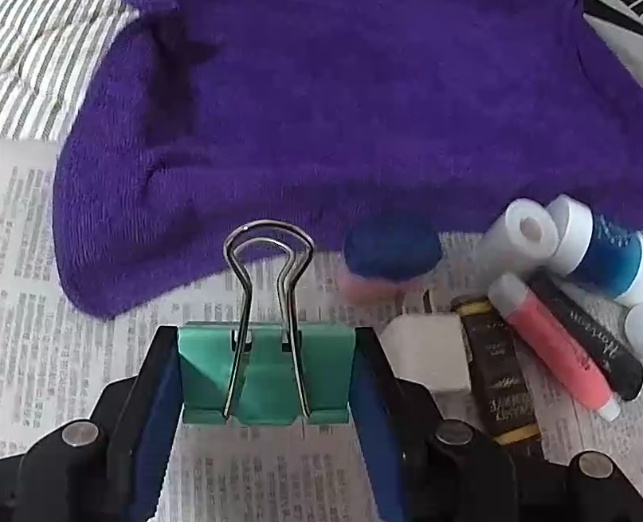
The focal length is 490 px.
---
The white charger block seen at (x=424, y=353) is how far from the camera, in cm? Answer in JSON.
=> {"answer_cm": 16.5}
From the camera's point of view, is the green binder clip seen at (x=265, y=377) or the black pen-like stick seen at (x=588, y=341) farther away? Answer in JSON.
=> {"answer": "black pen-like stick"}
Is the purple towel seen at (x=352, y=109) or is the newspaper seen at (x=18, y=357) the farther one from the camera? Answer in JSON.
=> {"answer": "purple towel"}
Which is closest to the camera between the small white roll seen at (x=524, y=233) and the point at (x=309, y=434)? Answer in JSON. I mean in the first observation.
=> {"answer": "point at (x=309, y=434)"}
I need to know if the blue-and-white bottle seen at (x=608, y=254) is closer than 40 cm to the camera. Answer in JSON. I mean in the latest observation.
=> {"answer": true}
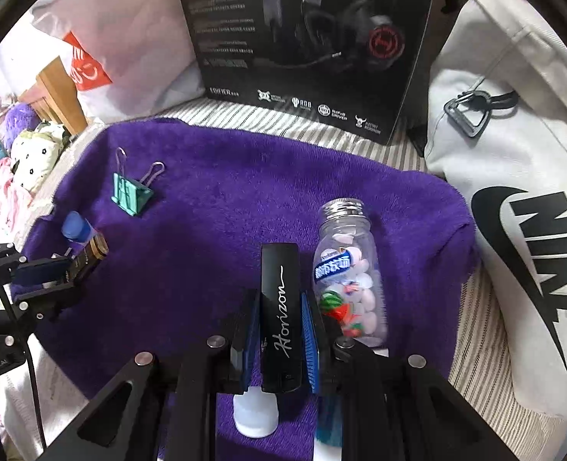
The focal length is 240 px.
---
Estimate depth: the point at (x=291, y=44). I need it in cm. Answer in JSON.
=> {"answer_cm": 14.8}
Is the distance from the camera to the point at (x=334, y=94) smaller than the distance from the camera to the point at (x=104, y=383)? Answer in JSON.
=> {"answer": false}
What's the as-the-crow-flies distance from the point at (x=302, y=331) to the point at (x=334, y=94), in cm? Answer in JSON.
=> {"answer_cm": 18.4}
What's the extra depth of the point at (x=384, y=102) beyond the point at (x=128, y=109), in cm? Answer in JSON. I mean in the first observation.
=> {"answer_cm": 8.3}
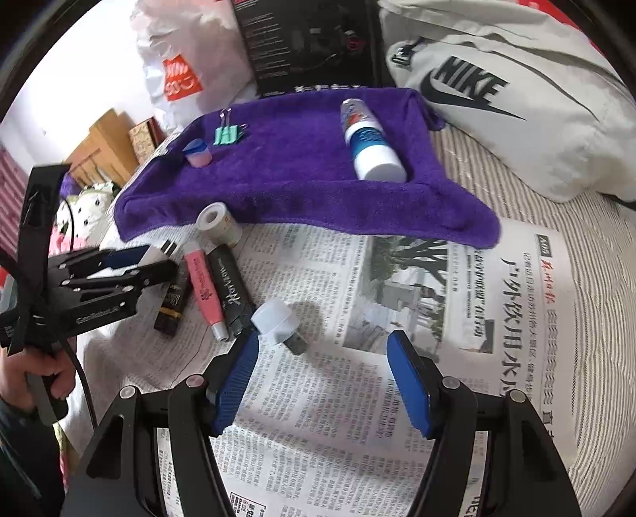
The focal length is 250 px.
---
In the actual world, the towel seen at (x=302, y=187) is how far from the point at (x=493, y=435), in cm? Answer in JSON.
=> {"answer_cm": 17.5}
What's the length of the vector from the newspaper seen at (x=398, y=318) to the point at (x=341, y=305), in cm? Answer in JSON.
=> {"answer_cm": 3.7}
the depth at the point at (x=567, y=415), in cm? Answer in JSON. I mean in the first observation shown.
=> {"answer_cm": 18.9}
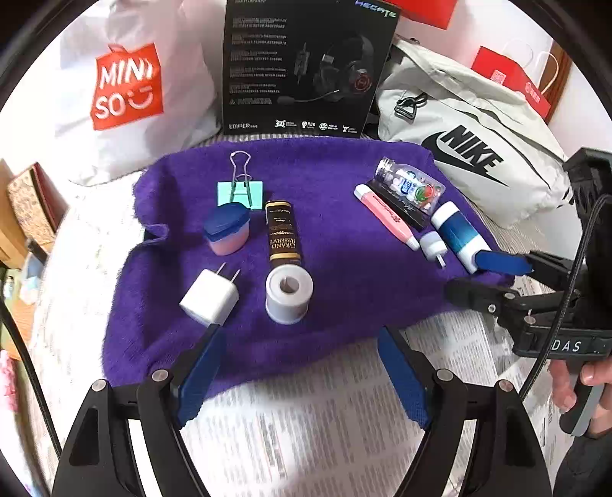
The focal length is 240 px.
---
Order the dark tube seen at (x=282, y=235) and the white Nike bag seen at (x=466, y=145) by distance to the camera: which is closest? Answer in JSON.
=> {"answer": "dark tube"}
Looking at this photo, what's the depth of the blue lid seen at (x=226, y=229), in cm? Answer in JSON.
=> {"answer_cm": 15.6}
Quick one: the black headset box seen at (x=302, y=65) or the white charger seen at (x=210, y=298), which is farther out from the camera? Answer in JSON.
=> {"answer": "black headset box"}
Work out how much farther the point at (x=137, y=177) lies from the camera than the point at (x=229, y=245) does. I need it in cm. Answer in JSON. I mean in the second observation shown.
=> {"answer_cm": 3.3}
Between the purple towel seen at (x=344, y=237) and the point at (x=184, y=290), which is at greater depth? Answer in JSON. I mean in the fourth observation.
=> {"answer": "purple towel seen at (x=344, y=237)"}
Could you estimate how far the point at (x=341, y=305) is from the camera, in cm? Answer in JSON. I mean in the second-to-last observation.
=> {"answer_cm": 15.6}
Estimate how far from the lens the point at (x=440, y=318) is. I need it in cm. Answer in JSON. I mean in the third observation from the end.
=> {"answer_cm": 10.3}
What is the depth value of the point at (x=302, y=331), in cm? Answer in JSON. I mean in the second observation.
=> {"answer_cm": 10.8}
